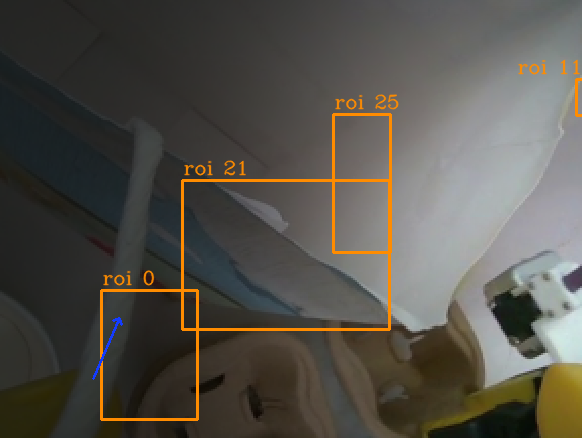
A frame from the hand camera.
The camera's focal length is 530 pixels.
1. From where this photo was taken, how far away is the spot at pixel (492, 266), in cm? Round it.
Depth: 45cm.
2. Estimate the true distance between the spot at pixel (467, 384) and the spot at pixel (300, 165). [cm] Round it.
~18cm
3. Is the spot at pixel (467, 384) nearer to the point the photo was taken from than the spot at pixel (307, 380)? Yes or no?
No.
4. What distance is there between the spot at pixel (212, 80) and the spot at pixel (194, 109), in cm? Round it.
roughly 4cm
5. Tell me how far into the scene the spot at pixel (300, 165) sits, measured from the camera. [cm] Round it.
That's 32cm.
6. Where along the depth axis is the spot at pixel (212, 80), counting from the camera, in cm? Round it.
32cm.
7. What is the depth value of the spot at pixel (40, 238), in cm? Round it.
Approximately 32cm.
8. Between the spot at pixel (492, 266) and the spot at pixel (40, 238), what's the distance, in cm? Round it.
roughly 35cm
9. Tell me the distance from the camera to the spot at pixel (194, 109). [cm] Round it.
Around 36cm.
